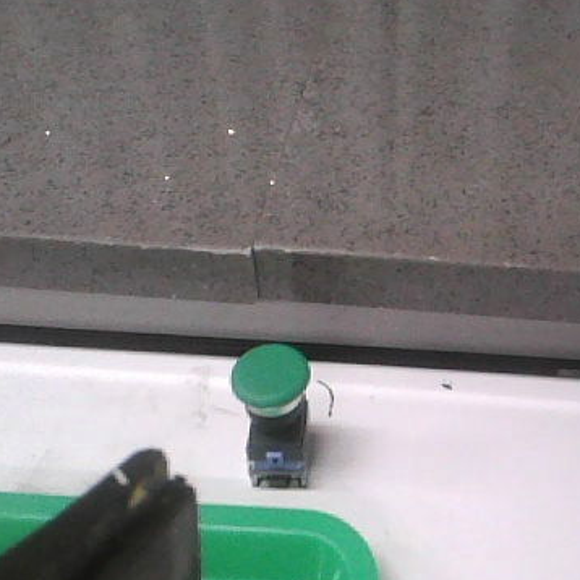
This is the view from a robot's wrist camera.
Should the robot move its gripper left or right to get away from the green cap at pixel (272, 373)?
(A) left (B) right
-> B
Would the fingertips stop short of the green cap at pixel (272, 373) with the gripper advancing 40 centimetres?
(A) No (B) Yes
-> A
